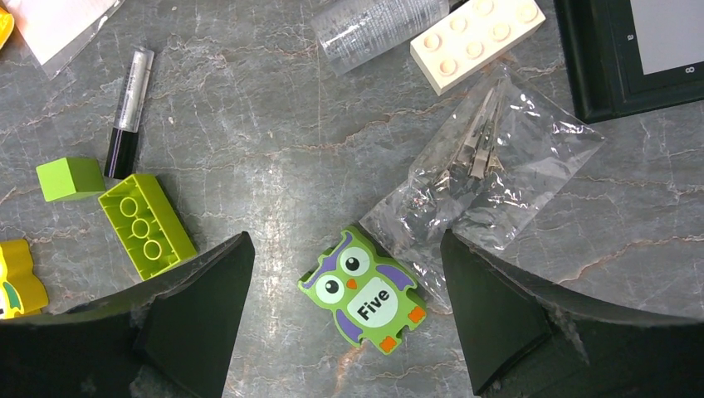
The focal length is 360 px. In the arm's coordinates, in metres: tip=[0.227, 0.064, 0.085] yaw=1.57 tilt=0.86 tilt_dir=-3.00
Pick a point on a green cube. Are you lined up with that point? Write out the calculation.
Green cube: at (71, 182)
Going straight down, the gripper lands at: (366, 224)
Offset right in the picture ≈ -0.191 m
Offset up in the picture ≈ 0.025 m
Picture right, in the arm's axes = (cos(yaw), sin(yaw)) = (cos(1.57), sin(1.57)) = (0.001, 1.000)
Picture up, in the arm's axes = (-sin(yaw), cos(yaw)) = (-1.000, 0.001)
Move = offset right * picture right + offset up * picture up = -0.191 * (0.001, 1.000) + 0.025 * (-1.000, 0.001) = (-0.025, -0.191) m
New position = tip + move = (0.227, 0.064) + (-0.025, -0.191) = (0.202, -0.127) m
Length of the move = sqrt((-0.025)^2 + (-0.191)^2) = 0.193 m
Lined up (within 0.02 m)? 0.193 >= 0.02, so no
